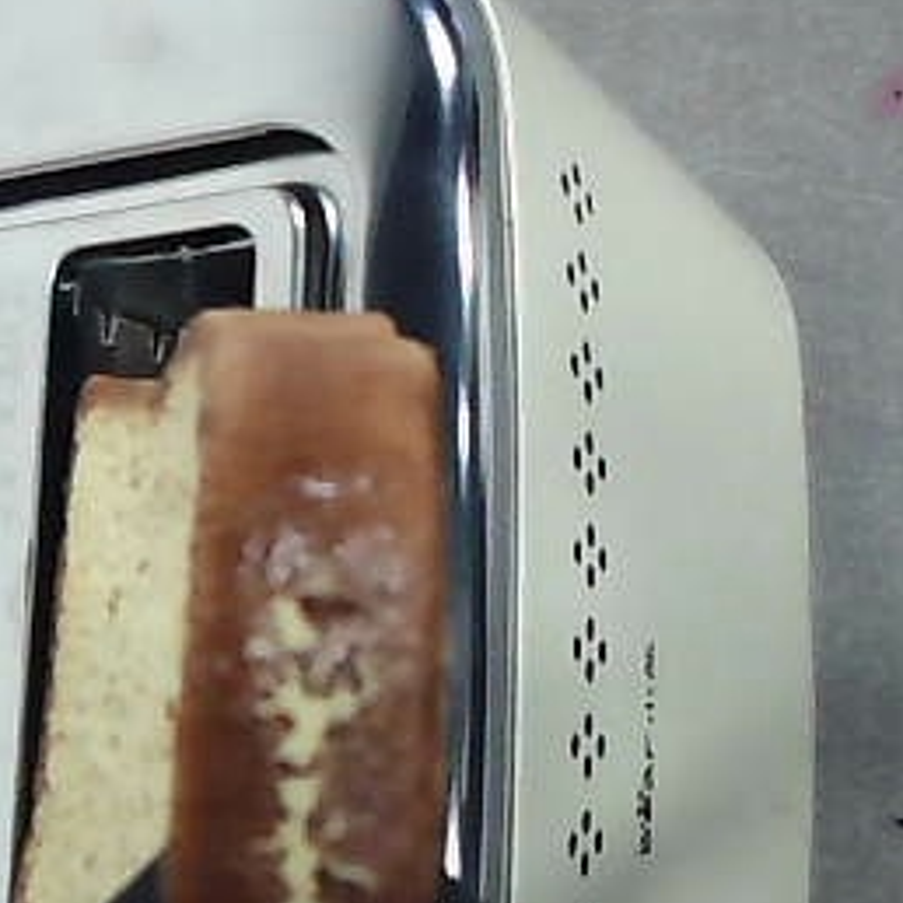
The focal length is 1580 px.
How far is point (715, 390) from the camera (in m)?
0.28
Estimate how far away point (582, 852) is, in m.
0.22
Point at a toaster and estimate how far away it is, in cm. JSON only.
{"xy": [145, 110], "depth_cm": 23.5}
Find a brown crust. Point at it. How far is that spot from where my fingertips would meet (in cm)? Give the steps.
Where the fingertips would meet: at (292, 861), depth ~ 13.3 cm
Brown crust: at (309, 775), depth ~ 9.6 cm
Ahead = object depth - fingertip depth = 9.6 - 13.3 = -3.7 cm
Right of the fingertips ~ 0.1 cm
Down from the fingertips ~ -1.3 cm
Distance = sqrt(ahead**2 + right**2 + down**2) = sqrt((-3.7)**2 + 0.1**2 + (-1.3)**2) = 3.9 cm
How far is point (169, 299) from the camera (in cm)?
24.0
